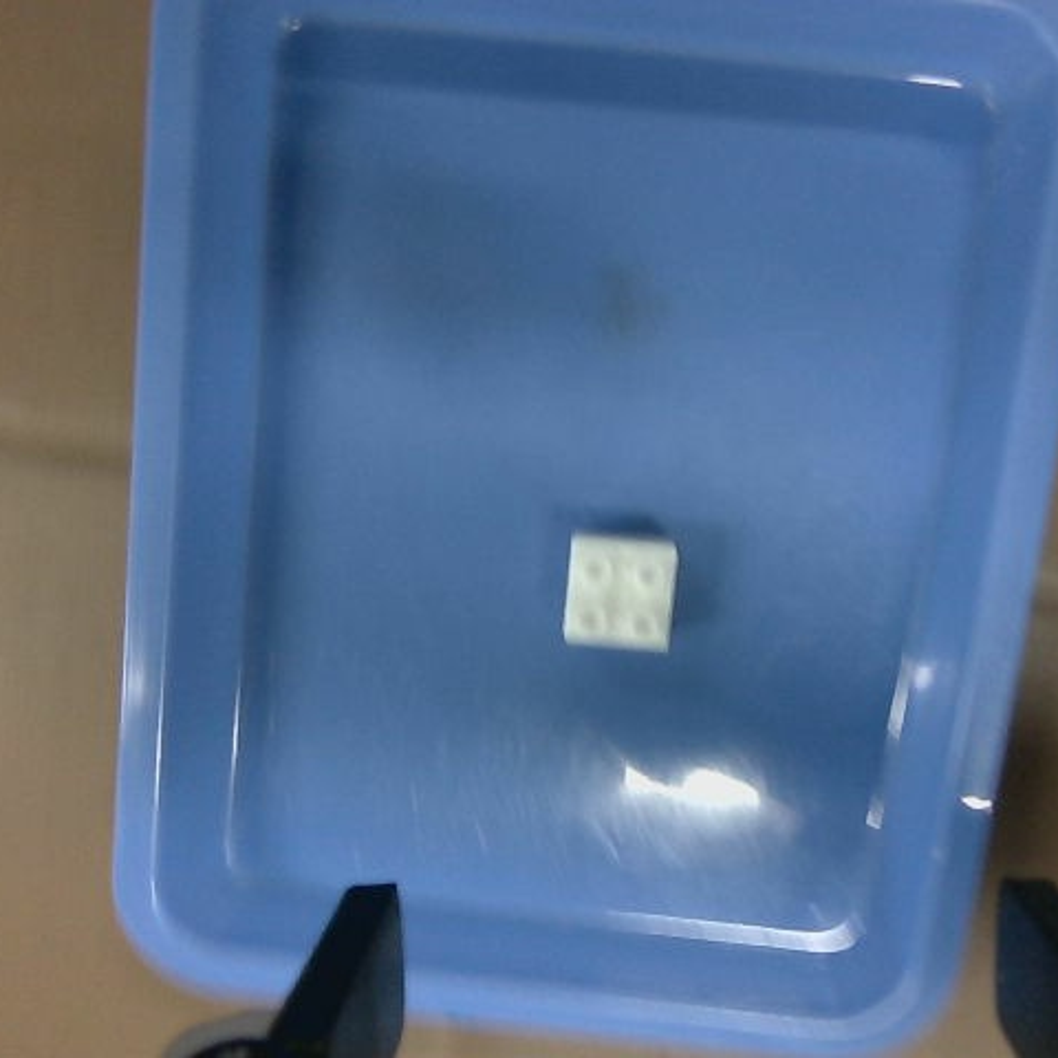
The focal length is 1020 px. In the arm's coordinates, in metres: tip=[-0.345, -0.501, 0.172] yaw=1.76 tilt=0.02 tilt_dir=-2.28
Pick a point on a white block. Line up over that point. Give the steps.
White block: at (622, 578)
Spot straight below the gripper: (675, 655)
Offset right in the image ≈ -0.017 m
Offset up in the image ≈ 0.030 m
Image right, in the arm's axes = (cos(yaw), sin(yaw)) = (cos(1.76), sin(1.76)) = (-0.188, 0.982)
Image up, in the arm's axes = (-sin(yaw), cos(yaw)) = (-0.982, -0.188)
Move = offset right · image right + offset up · image up = -0.017 · (-0.188, 0.982) + 0.030 · (-0.982, -0.188) = (-0.026, -0.022) m
Target = tip + move = (-0.345, -0.501) + (-0.026, -0.022) = (-0.371, -0.523) m
Distance to move = √((-0.026)² + (-0.022)²) = 0.034 m
Lined up before the move (within 0.02 m)? 0.034 ≥ 0.02, so no
